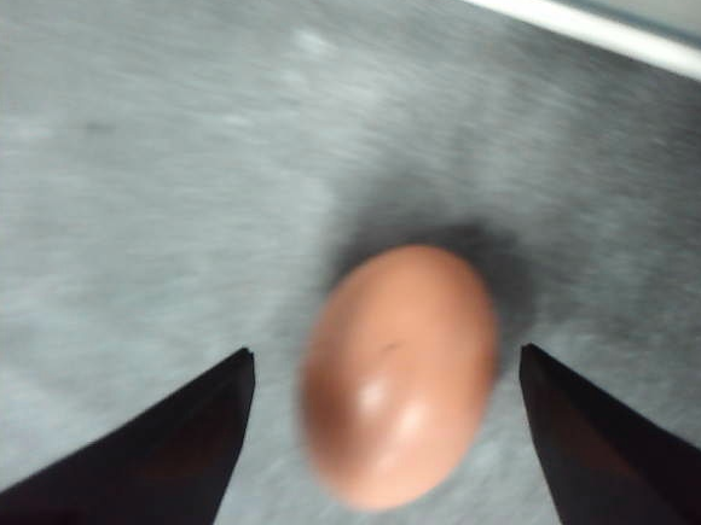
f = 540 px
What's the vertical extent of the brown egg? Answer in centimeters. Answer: 3.5
